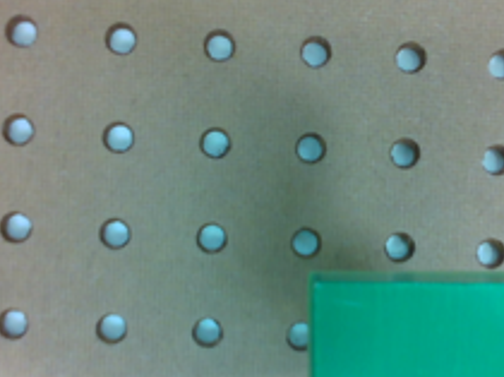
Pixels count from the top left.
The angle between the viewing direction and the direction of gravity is 1 degree.
